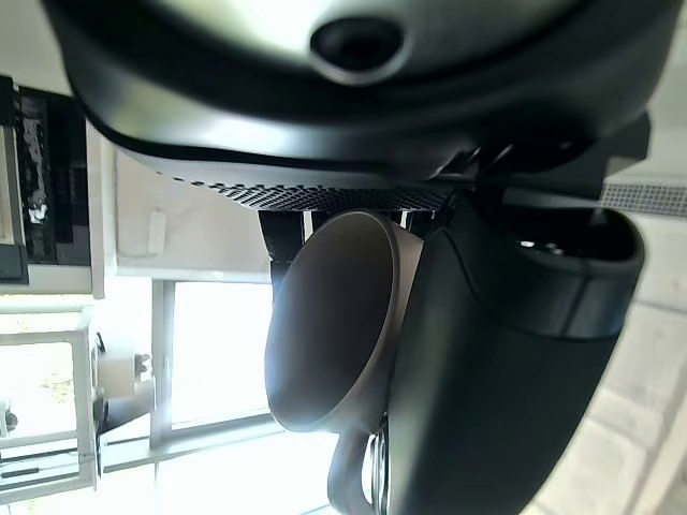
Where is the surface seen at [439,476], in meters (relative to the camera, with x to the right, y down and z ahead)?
(0.018, 0.047, 0.074)

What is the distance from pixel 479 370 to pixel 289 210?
4.46 inches

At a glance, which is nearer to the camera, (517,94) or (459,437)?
(517,94)

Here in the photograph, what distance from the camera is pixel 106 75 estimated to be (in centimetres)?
5.0

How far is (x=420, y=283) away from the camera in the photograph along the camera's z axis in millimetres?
80

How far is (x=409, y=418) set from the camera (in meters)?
0.08

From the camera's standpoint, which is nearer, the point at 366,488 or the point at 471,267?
the point at 471,267

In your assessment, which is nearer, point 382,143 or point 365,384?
point 382,143

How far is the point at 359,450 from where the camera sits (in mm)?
104

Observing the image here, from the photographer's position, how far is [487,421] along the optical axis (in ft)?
0.22

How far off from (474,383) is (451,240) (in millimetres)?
29

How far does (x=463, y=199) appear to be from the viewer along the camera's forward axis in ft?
0.21

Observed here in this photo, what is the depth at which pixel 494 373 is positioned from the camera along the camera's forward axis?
63 millimetres

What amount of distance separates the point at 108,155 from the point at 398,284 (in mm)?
1428

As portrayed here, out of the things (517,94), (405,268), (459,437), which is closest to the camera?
(517,94)

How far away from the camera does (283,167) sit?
0.224ft

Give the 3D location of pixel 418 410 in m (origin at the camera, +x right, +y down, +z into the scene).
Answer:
(0.014, 0.033, 0.077)

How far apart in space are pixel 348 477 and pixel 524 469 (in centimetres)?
5.7

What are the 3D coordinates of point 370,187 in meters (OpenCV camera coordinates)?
(0.003, -0.019, 0.076)

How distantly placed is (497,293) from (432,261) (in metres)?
0.02

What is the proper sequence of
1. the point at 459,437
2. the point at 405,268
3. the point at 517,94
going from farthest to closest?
the point at 405,268, the point at 459,437, the point at 517,94

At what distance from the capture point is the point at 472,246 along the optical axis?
0.06m
